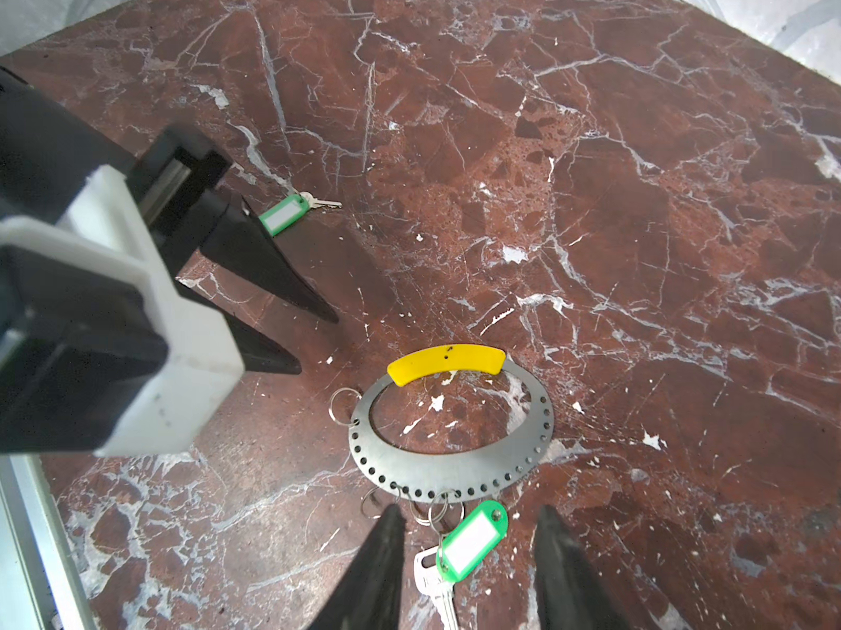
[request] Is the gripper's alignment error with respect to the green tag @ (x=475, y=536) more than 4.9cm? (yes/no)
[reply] yes
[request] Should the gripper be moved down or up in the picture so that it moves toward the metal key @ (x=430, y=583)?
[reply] down
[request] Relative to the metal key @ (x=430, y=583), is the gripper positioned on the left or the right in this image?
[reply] right
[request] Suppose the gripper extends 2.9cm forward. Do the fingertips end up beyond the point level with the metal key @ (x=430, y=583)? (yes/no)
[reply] no
